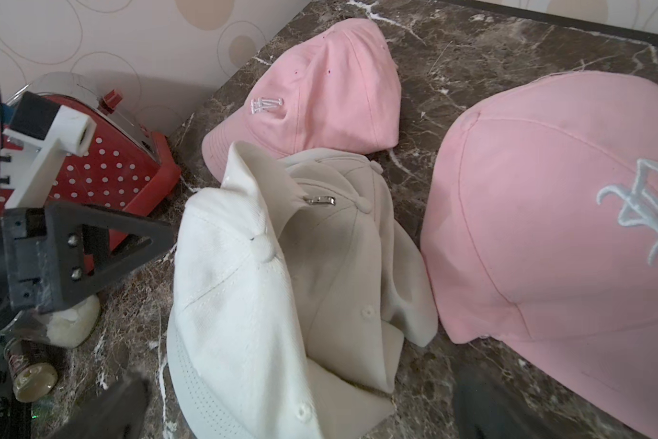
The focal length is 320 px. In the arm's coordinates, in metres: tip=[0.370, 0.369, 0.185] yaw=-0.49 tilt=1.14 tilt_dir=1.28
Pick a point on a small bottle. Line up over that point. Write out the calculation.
Small bottle: pixel (32, 371)
Spot straight below the gripper: (388, 419)
Error right in the image: about -0.411 m
Error up in the image: about 0.055 m
Image right, in the arm's axes = (cos(yaw), sin(yaw)) = (cos(-0.49), sin(-0.49)) = (0.882, -0.471)
Image up, in the arm's axes = (-sin(yaw), cos(yaw)) = (0.471, 0.882)
Move = error right * image right + error up * image up = -0.411 * (0.882, -0.471) + 0.055 * (0.471, 0.882) = (-0.337, 0.242) m
New position = tip + move = (0.370, 0.369) + (-0.337, 0.242) = (0.033, 0.611) m
Length of the move = sqrt((-0.337)^2 + 0.242^2) = 0.415 m
Lined up to begin with (within 0.02 m)? 0.415 >= 0.02, so no
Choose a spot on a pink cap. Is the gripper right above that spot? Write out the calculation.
Pink cap: pixel (326, 98)
Spot straight below the gripper: (388, 419)
Error right in the image: about -0.023 m
Error up in the image: about 0.263 m
Image right, in the arm's axes = (cos(yaw), sin(yaw)) = (cos(-0.49), sin(-0.49)) = (0.882, -0.471)
Image up, in the arm's axes = (-sin(yaw), cos(yaw)) = (0.471, 0.882)
Move = error right * image right + error up * image up = -0.023 * (0.882, -0.471) + 0.263 * (0.471, 0.882) = (0.104, 0.243) m
New position = tip + move = (0.370, 0.369) + (0.104, 0.243) = (0.474, 0.612) m
Length of the move = sqrt(0.104^2 + 0.243^2) = 0.264 m
Lined up (within 0.02 m)? 0.264 >= 0.02, so no
